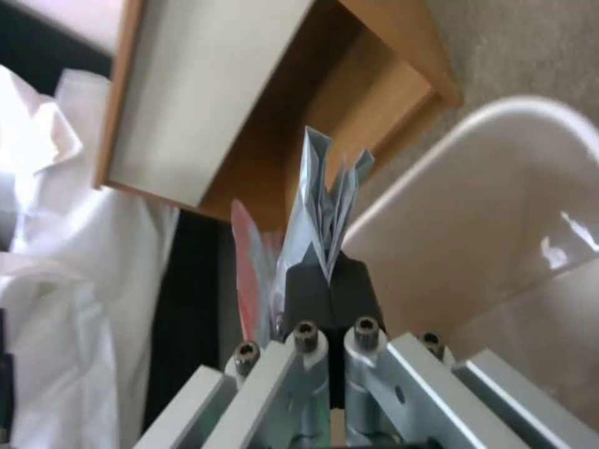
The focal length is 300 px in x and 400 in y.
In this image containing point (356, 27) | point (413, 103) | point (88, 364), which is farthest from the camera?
point (356, 27)

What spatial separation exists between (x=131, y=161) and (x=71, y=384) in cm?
24.1

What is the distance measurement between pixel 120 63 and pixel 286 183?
0.434m

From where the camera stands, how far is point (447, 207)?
0.745 feet

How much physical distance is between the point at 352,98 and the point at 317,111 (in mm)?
104

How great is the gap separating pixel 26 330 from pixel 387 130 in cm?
55.1

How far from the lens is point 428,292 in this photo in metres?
0.318

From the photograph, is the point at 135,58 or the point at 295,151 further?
the point at 295,151

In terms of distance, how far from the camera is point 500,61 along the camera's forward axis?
44.6 centimetres

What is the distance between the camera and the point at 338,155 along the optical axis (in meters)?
0.593

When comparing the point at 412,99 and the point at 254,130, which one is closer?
the point at 412,99

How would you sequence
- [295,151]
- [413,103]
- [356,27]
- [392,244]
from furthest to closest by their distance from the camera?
1. [295,151]
2. [356,27]
3. [413,103]
4. [392,244]

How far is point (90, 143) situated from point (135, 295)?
0.246m

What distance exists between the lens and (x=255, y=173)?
682mm

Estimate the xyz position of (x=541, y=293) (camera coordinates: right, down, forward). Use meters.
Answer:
(0.271, 0.056, 0.337)

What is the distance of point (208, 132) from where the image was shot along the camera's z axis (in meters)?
0.439

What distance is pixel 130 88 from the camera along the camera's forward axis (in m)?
0.367

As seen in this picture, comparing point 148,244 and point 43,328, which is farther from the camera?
point 148,244

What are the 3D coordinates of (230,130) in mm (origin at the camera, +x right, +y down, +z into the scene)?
(-101, -106, 441)

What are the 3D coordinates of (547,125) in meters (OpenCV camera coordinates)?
(0.132, -0.041, 0.160)

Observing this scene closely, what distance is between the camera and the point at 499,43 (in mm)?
449

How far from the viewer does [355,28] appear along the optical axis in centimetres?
59.8

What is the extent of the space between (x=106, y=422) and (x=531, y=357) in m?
0.535
